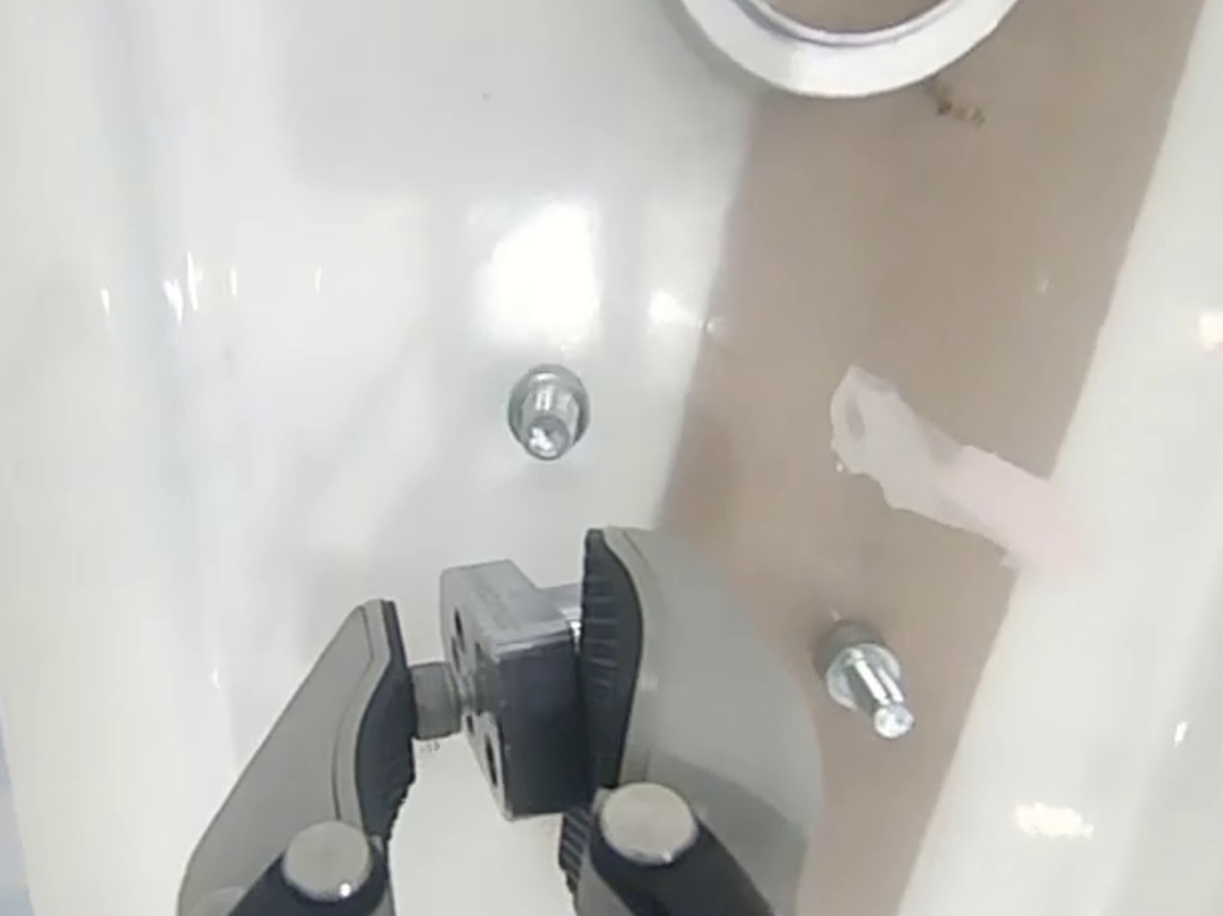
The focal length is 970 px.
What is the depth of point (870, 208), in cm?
14.1
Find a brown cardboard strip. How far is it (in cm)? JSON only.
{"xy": [947, 233], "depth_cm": 14.2}
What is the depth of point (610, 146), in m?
0.139
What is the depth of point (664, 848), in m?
0.086
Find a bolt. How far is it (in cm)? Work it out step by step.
Position in the image: (858, 670)
Edge pixels: (825, 637), (913, 726)
Apparent size = √((913 - 825)² + (726 - 637)²) = 125 px
Real size ≈ 2.0 cm
Distance = focal length × real size / apparent size = 970 × 2.0 / 125 = 15.5 cm
